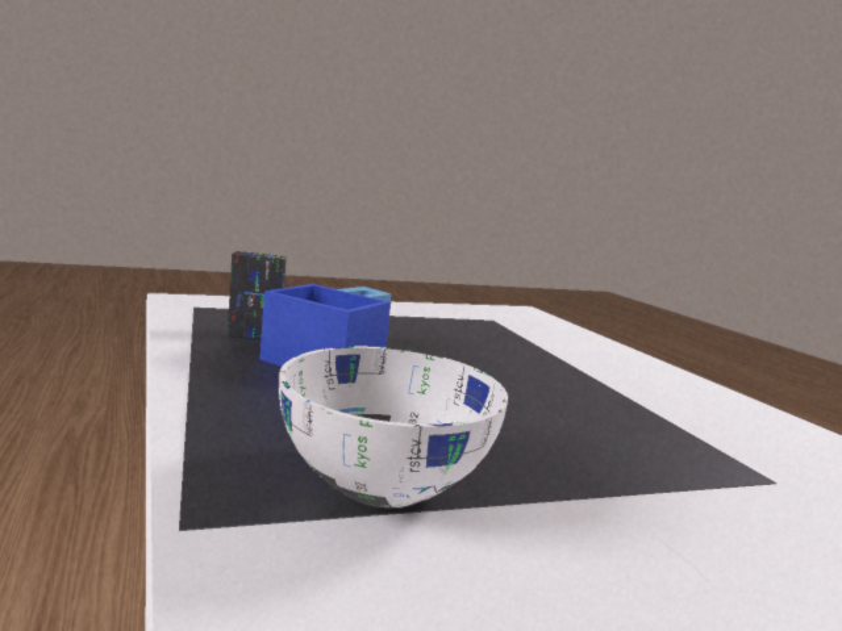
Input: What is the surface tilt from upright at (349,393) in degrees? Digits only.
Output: 26
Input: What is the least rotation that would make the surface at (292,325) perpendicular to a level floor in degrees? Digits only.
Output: 0
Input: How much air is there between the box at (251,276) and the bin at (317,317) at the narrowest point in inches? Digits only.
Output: 1
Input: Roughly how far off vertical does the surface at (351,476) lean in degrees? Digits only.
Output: 31
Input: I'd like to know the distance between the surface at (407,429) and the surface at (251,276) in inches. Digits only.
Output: 15
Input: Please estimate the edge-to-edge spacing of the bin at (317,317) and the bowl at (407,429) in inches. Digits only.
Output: 4
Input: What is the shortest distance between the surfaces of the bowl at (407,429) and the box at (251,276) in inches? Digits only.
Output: 10
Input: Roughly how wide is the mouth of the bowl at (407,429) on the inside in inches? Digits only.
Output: 5
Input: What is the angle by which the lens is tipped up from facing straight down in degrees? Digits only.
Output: 77
